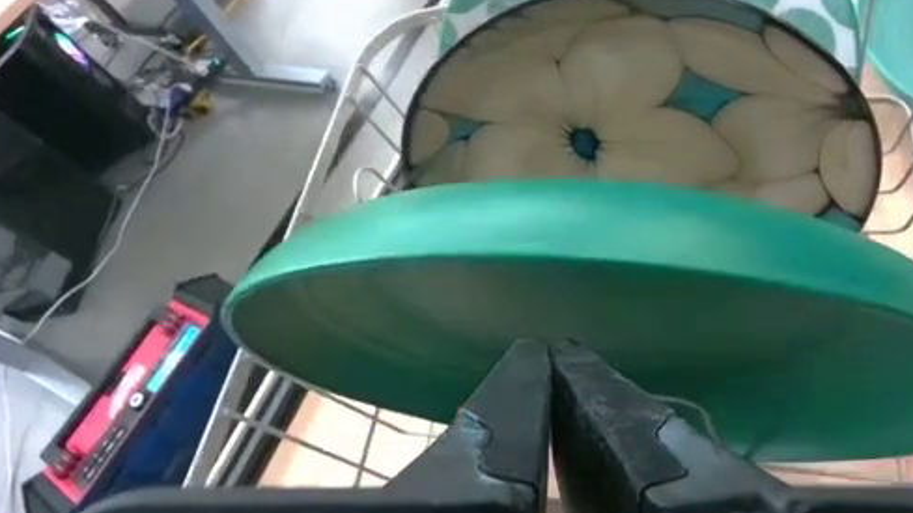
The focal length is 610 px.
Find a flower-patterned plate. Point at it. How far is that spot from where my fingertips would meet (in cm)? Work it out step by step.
Where the fingertips would meet: at (548, 361), depth ≈ 11.0 cm
Flower-patterned plate: at (643, 83), depth ≈ 25.1 cm
Forward = object depth − fingertip depth = 25.1 − 11.0 = 14.1 cm
Right of the fingertips ≈ 5.2 cm
Down from the fingertips ≈ -9.1 cm
Total distance = √(forward² + right² + down²) = √(14.1² + 5.2² + (-9.1)²) = 17.6 cm
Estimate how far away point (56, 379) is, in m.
1.707
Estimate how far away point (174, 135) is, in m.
2.257
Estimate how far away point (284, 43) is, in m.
2.362
